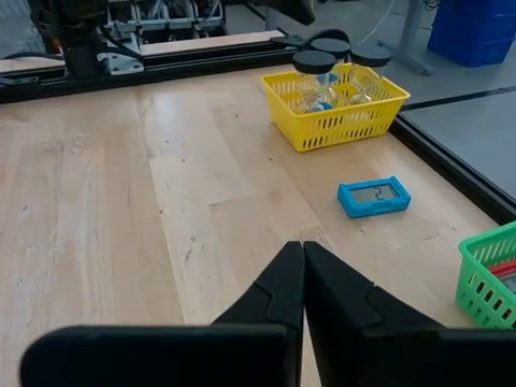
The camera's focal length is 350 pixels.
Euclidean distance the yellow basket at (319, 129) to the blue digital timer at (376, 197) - 10.9 centimeters
